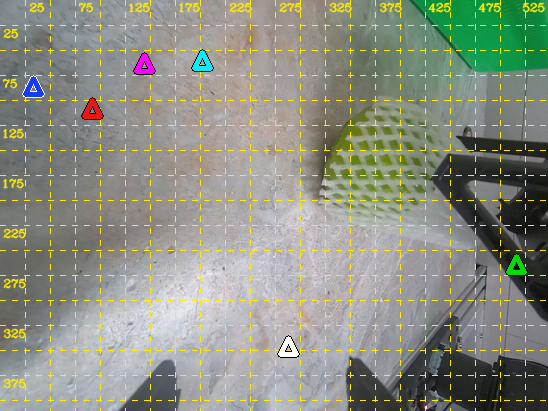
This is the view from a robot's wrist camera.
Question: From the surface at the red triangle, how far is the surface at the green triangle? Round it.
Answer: 21 centimetres

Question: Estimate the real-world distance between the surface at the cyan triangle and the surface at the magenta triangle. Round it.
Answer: 3 centimetres

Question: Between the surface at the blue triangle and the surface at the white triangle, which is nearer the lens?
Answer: the surface at the blue triangle

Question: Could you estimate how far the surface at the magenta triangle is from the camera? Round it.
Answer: 12 centimetres

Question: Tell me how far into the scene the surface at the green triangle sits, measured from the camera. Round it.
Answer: 15 centimetres

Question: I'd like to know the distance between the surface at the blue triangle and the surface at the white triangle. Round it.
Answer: 20 centimetres

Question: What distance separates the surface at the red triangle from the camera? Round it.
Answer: 11 centimetres

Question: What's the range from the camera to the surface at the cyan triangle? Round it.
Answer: 14 centimetres

